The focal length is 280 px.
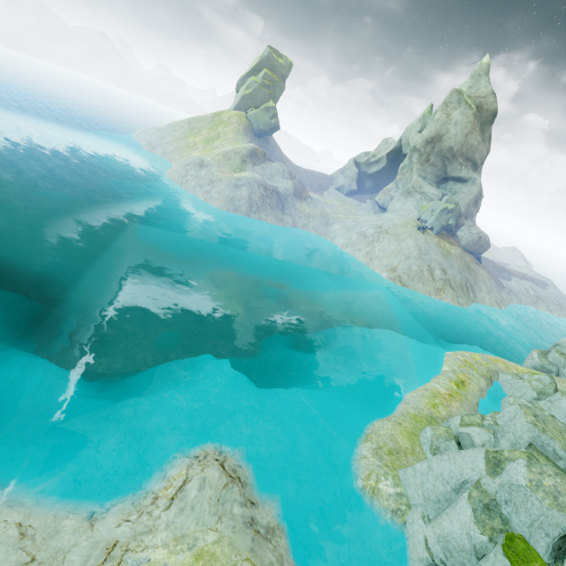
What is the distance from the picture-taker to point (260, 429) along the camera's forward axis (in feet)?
41.4

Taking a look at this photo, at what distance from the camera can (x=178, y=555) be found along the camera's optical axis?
7266 millimetres

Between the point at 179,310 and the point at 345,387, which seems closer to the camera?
the point at 345,387

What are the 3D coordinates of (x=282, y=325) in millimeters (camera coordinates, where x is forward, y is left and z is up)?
(28484, 45, -4317)

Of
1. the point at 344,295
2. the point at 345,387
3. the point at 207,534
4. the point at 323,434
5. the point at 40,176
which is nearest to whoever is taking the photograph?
the point at 207,534

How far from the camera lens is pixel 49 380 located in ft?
40.4

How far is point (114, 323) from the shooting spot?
2364 cm

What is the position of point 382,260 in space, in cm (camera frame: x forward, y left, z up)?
(3884, -1366, 310)

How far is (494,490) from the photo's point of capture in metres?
9.22

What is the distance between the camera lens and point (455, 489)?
33.3 feet

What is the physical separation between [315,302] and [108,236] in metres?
26.0

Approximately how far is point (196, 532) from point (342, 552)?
18.0 ft

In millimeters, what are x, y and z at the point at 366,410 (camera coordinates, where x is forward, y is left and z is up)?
(16078, -4748, -7260)

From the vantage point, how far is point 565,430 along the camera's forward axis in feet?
39.3

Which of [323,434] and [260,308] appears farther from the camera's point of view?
[260,308]

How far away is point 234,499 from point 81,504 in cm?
449

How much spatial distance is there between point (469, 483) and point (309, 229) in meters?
37.9

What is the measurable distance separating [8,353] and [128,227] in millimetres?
25242

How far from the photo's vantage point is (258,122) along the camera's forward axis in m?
58.5

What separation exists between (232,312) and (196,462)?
20.8 meters

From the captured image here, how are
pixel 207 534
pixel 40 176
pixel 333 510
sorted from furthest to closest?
pixel 40 176 > pixel 333 510 > pixel 207 534

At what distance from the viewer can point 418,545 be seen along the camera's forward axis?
990cm

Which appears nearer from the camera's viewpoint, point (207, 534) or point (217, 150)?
point (207, 534)
